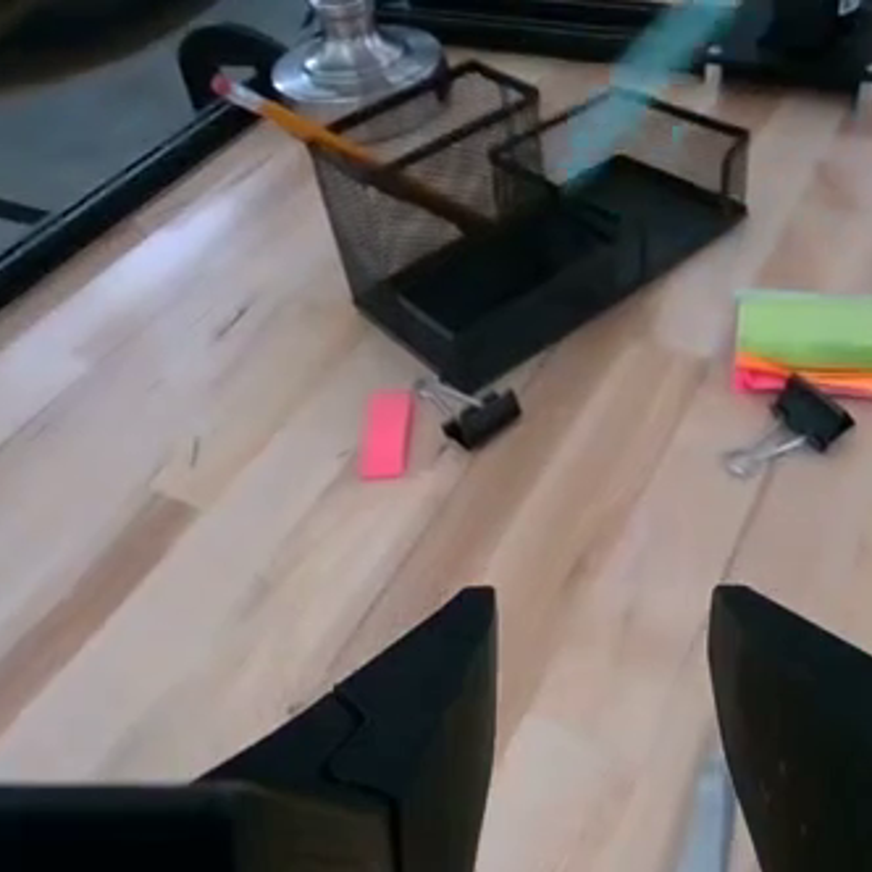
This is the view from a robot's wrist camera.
Which side edge of the image is the black binder clip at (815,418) close to, left or right?

right

Were the black binder clip dragged directly toward the gripper, would it drift right or left in this view?

left

If the gripper must move toward the eraser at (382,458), should it shift right or left in this view?

left

